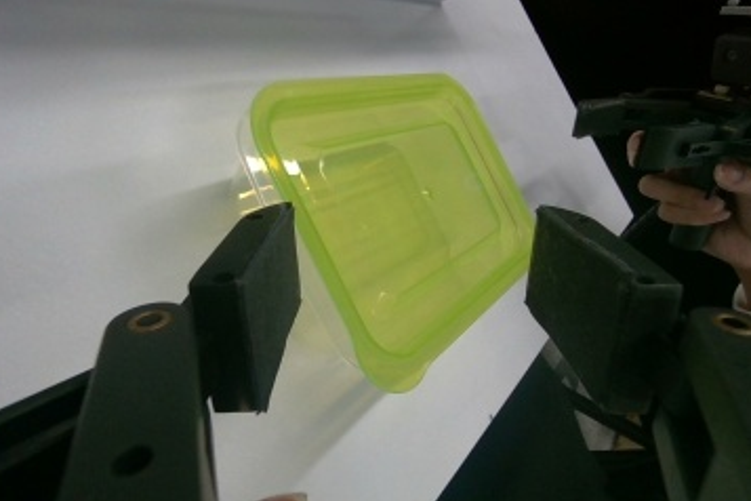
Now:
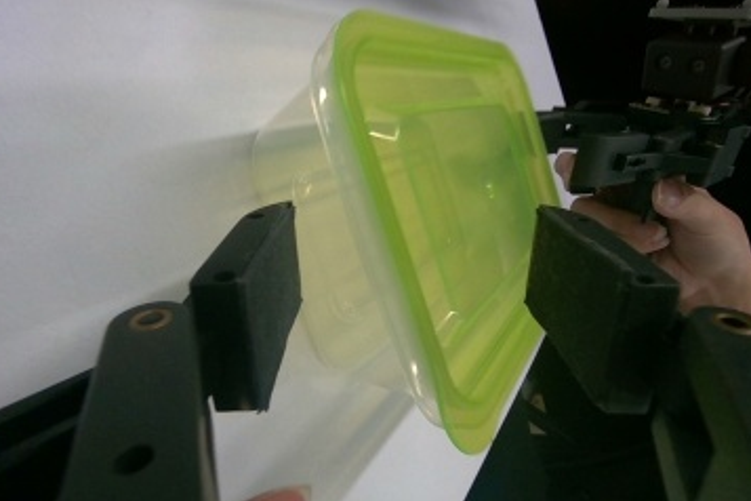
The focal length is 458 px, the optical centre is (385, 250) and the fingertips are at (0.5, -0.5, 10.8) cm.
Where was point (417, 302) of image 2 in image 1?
[339, 288]
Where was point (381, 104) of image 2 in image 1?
[315, 143]
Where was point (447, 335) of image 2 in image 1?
[378, 313]
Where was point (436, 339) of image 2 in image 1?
[356, 312]
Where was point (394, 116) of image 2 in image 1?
[326, 152]
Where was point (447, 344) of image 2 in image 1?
[382, 318]
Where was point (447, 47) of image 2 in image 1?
[373, 89]
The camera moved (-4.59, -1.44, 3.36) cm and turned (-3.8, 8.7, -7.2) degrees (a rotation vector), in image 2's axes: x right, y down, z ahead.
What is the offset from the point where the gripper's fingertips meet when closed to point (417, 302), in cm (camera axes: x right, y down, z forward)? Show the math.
In image 1: (339, 288)
Lens distortion: small
With the camera's turn undone = (339, 288) rotated by (3.8, -8.7, 7.2) degrees = (265, 248)
Shift in x = 265 - 417 = -152 px
Pixels from centre = 265 - 385 = -120 px
Depth = (focal length * move right - pixels from centre * move ahead) / shift = (458 * (-4.59) - (-120) * 3.36) / (-152) = (-2102.22 - (-403.2)) / (-152) = -1699.02 / (-152) = 11.2 cm
Right of the camera = (x - centre x) * depth / focal length = (417 - 385) * 11.2 / 458 = 0.8 cm
Down from the camera = (y - centre y) * depth / focal length = (302 - 250) * 11.2 / 458 = 1.3 cm
From the fingertips = (right, down, depth) - fingertips = (0.8, 1.3, 11.2) - (0.5, -0.5, 10.8) = (0.3, 1.8, 0.4) cm
Would closing now pinch that exact spot? maybe
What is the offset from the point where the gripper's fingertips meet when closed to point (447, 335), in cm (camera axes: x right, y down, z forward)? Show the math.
In image 1: (378, 313)
Lens distortion: small
With the camera's turn undone = (378, 313) rotated by (3.8, -8.7, 7.2) degrees = (302, 277)
Shift in x = 302 - 447 = -145 px
Pixels from centre = 302 - 385 = -83 px
Depth = (focal length * move right - pixels from centre * move ahead) / shift = (458 * (-4.59) - (-83) * 3.36) / (-145) = (-2102.22 - (-278.88)) / (-145) = -1823.34 / (-145) = 12.6 cm
Right of the camera = (x - centre x) * depth / focal length = (447 - 385) * 12.6 / 458 = 1.7 cm
Down from the camera = (y - centre y) * depth / focal length = (335 - 250) * 12.6 / 458 = 2.3 cm
From the fingertips = (right, down, depth) - fingertips = (1.7, 2.3, 12.6) - (0.5, -0.5, 10.8) = (1.2, 2.8, 1.8) cm
Would closing now pinch that exact spot? no
